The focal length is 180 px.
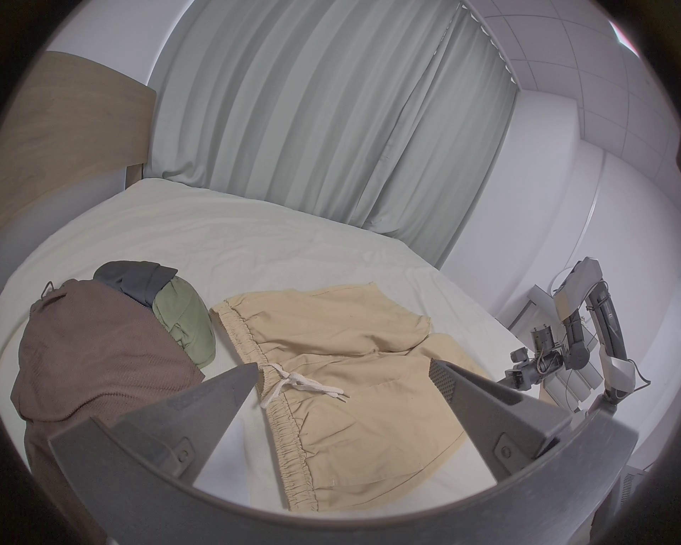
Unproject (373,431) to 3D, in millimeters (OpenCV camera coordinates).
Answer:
(45, 215, 200)

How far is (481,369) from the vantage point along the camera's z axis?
0.403 meters

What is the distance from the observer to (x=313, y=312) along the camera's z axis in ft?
1.091

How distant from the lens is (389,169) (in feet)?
3.897

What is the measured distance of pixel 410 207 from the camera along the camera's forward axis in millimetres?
1471

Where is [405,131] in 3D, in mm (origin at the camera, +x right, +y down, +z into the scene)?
(446, -977, 1030)

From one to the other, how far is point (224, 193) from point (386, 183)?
3.712ft

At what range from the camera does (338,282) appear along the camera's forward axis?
1.726 feet

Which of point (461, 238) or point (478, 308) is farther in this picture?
point (461, 238)

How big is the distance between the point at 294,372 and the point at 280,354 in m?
0.031

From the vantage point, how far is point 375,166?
3.831 feet

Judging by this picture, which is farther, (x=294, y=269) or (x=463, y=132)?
(x=463, y=132)

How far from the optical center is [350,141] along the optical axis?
1.012 meters

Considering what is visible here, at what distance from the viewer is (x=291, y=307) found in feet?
1.035

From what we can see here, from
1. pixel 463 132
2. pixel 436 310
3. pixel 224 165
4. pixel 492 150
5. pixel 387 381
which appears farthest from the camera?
pixel 492 150

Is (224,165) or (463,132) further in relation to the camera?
(463,132)

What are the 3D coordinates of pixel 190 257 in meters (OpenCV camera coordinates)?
(-0.338, -0.036, 0.343)

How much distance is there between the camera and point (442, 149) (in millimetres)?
1229

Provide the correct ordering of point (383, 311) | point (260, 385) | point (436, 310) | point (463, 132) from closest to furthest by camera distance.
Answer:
point (260, 385)
point (383, 311)
point (436, 310)
point (463, 132)

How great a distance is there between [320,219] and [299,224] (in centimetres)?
30.1

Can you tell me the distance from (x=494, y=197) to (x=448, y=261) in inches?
36.23

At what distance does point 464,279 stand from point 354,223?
151.8cm

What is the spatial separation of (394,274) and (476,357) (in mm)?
458
